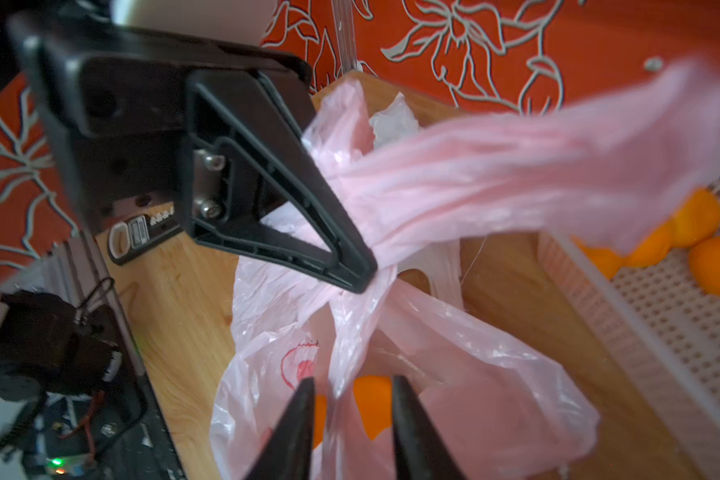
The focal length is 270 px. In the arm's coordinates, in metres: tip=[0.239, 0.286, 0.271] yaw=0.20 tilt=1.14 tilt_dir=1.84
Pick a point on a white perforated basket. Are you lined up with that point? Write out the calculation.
White perforated basket: at (674, 335)
Going straight down, the gripper lands at: (388, 443)
Gap right in the image ≈ 0.327 m
Gap up in the image ≈ 0.094 m
Image right, in the arm's axes = (cos(yaw), sin(yaw)) = (cos(0.20), sin(0.20)) = (0.980, 0.199)
Image up, in the arm's axes = (-sin(yaw), cos(yaw)) = (-0.199, 0.980)
Move = gap right * image right + gap up * image up = 0.327 * (0.980, 0.199) + 0.094 * (-0.199, 0.980) = (0.302, 0.157) m
Goal = tip + move = (0.239, 0.286) + (0.302, 0.157) = (0.541, 0.443) m
Length of the move = sqrt(0.302^2 + 0.157^2) = 0.340 m
Lined up (within 0.02 m)? 0.340 >= 0.02, so no
